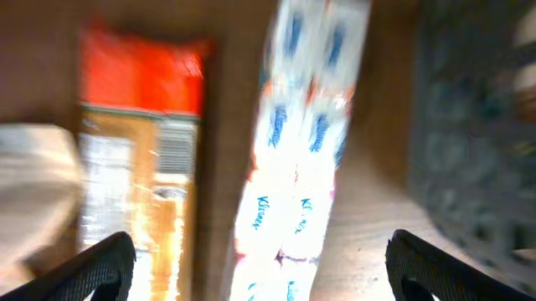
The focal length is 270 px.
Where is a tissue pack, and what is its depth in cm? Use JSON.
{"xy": [302, 143], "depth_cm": 15.9}
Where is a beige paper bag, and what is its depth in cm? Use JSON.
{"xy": [30, 192], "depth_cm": 20.0}
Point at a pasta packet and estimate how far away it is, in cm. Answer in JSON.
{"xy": [143, 125], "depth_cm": 18.4}
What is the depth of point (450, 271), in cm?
6.7
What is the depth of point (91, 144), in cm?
18.0
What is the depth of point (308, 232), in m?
0.169
